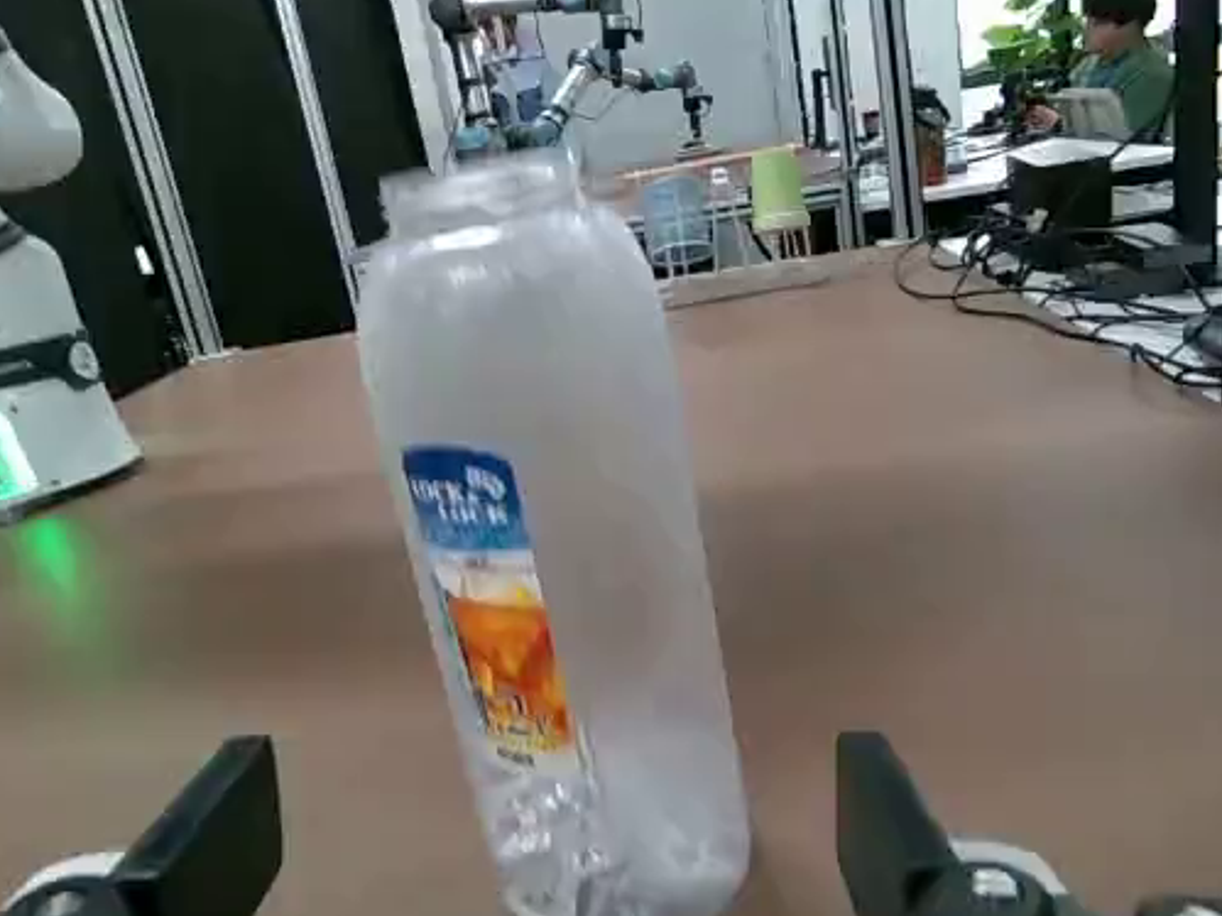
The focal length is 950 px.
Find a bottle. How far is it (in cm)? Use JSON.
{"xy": [513, 339], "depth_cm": 25.1}
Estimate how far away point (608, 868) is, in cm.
29.4
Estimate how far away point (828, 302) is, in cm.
115.5
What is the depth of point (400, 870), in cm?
35.2
